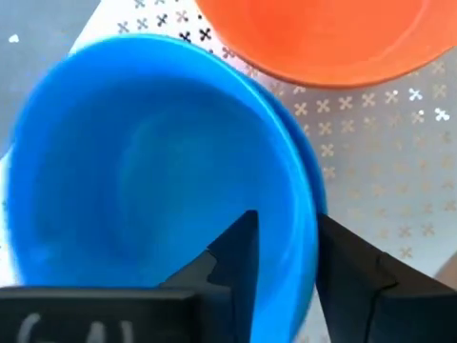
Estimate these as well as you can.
fingertips to the orange bowl at pixel 354,38:
98 mm
